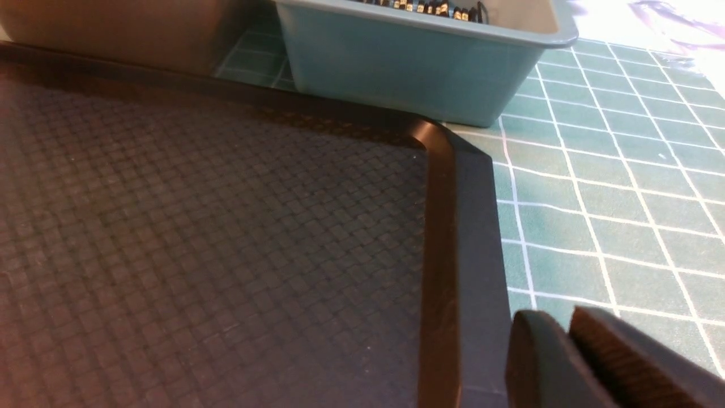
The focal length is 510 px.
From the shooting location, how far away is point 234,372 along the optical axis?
0.234 m

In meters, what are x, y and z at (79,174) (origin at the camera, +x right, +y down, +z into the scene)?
(-0.180, -0.024, 0.317)

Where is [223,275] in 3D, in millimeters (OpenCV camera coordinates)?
(-79, 33, 274)

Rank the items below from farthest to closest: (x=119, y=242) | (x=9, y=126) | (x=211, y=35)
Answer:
1. (x=211, y=35)
2. (x=9, y=126)
3. (x=119, y=242)

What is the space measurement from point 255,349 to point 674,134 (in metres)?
0.407

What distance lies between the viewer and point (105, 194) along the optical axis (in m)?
0.307

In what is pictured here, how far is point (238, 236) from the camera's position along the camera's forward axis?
296 millimetres

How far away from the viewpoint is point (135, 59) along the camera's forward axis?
1.316 feet

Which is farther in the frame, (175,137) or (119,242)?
(175,137)

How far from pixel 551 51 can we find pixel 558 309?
14.26 inches

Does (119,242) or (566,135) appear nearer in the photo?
(119,242)

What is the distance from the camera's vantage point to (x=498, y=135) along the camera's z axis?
0.419 m

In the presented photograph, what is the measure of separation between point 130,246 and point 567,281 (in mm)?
251

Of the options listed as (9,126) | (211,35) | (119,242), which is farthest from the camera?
(211,35)

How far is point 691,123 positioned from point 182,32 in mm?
446

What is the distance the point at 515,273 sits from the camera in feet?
1.009

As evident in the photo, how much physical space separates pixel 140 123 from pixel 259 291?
0.174 m

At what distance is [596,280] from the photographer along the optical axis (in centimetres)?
31.2

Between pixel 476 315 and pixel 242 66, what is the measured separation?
0.314m

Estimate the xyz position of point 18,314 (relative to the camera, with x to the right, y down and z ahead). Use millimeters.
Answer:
(-166, 48, 241)

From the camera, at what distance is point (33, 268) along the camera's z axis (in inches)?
10.30

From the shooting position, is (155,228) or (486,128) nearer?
(155,228)

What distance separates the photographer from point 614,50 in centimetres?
58.6
